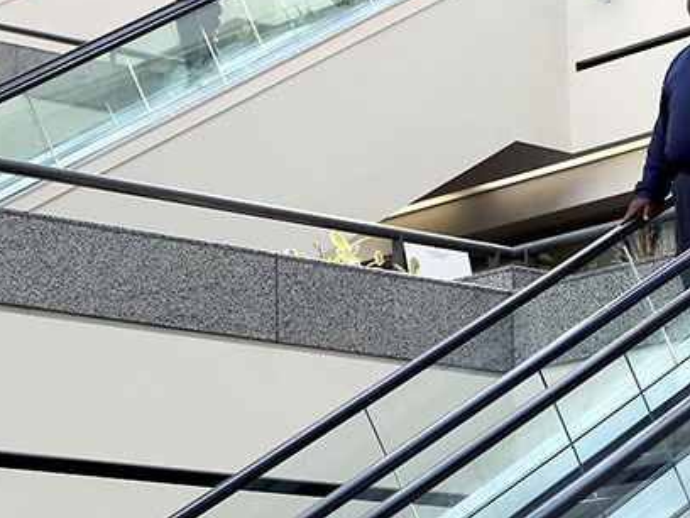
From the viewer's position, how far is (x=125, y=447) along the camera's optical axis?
7404 millimetres

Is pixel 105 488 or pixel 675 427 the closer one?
pixel 675 427

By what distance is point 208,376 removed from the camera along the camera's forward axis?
7.66 m

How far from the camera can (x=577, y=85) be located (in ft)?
42.6

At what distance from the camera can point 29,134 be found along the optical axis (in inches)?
362

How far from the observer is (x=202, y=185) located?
10391mm

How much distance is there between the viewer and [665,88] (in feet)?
21.9

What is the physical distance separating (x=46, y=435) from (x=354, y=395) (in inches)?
59.9

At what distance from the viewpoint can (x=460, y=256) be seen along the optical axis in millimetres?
9265

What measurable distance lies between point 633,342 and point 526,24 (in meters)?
7.80

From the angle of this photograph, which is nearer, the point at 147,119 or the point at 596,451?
the point at 596,451

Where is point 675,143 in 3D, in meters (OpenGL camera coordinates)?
(1.19, 0.42, -6.46)

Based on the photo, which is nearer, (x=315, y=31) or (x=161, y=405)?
(x=161, y=405)

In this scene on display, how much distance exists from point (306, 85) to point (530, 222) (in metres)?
3.20

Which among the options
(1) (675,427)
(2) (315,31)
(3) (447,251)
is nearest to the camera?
(1) (675,427)

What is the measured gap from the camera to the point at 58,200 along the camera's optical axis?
9138 millimetres

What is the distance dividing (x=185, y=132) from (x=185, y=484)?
321 cm

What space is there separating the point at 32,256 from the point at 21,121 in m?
2.11

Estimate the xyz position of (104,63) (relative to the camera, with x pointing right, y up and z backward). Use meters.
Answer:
(-1.28, 1.04, -9.73)

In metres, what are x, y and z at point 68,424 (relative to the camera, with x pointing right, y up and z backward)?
(-1.09, -0.65, -7.27)

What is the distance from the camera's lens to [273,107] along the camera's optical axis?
10.9 metres

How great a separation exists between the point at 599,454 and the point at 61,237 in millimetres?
2660

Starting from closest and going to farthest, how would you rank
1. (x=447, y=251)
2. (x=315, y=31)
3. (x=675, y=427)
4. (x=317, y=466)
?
(x=675, y=427) < (x=317, y=466) < (x=447, y=251) < (x=315, y=31)
